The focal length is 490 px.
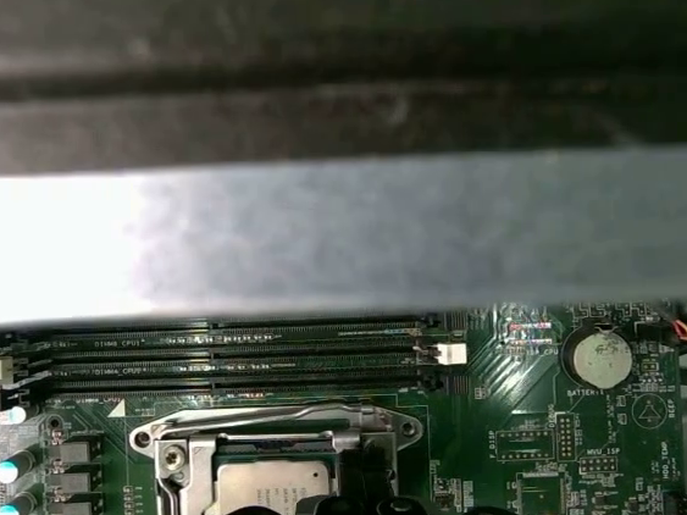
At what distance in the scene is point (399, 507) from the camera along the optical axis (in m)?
0.11

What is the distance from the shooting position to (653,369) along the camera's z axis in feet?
0.56

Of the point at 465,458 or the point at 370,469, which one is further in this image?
the point at 465,458

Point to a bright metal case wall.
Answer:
[302, 248]

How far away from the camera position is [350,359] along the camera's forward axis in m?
0.17

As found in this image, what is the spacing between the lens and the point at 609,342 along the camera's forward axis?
0.544ft

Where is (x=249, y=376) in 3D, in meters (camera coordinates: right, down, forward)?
(-0.033, 0.042, 0.167)

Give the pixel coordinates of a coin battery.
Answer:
(598, 356)

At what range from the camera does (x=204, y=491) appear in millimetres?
160

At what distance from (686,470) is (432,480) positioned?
100mm

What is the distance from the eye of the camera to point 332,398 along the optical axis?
168 millimetres

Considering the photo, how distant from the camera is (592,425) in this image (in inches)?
6.74

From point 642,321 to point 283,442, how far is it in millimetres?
132

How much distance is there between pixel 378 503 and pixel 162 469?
0.09 metres

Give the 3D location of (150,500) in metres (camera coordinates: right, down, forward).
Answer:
(-0.068, 0.086, 0.166)

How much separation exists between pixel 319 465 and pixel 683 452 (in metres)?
0.14

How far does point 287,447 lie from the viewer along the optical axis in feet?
0.54

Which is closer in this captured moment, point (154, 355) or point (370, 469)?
point (370, 469)
